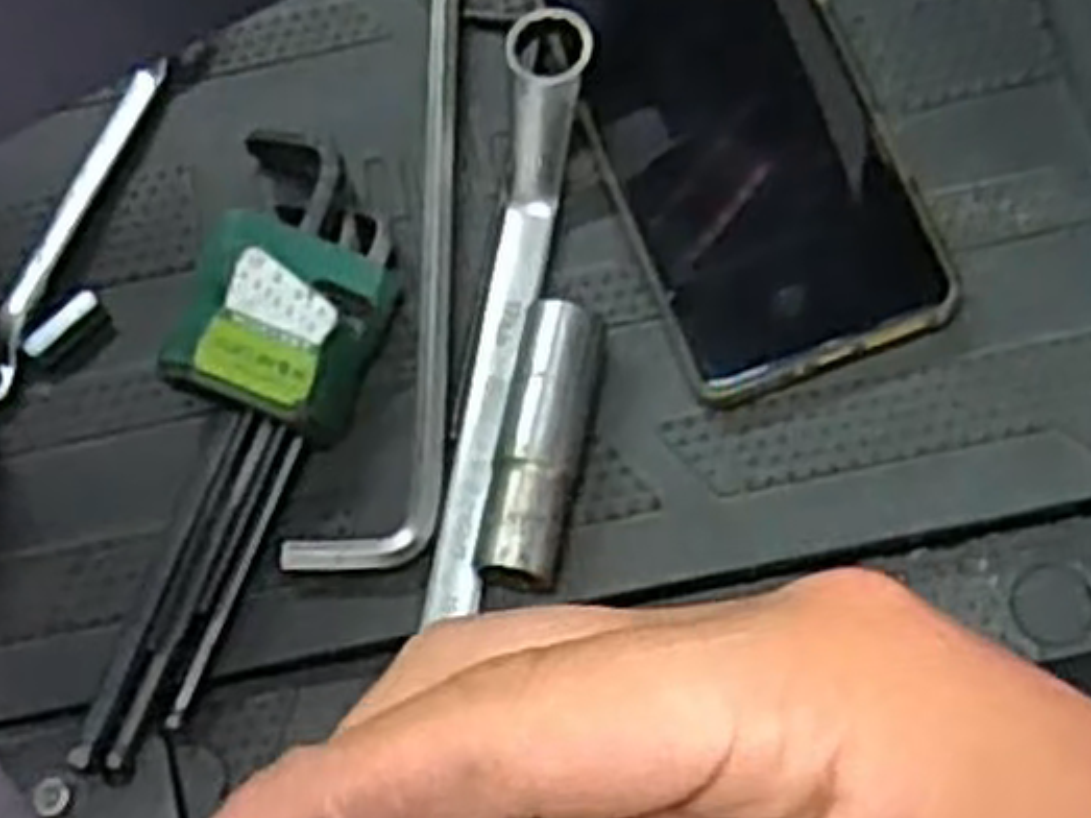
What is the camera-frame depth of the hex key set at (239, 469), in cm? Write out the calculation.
Edge pixels: (340, 158), (97, 781)
Actual size parallel to the image plane ≈ 18.6 cm
Size in pixels = √((340 - 97)² + (781 - 158)²) = 669 px
Focal length ≈ 1620 px
Distance from the camera = focal length × actual size / size in pixels = 1620 × 18.6 / 669 = 45.0 cm
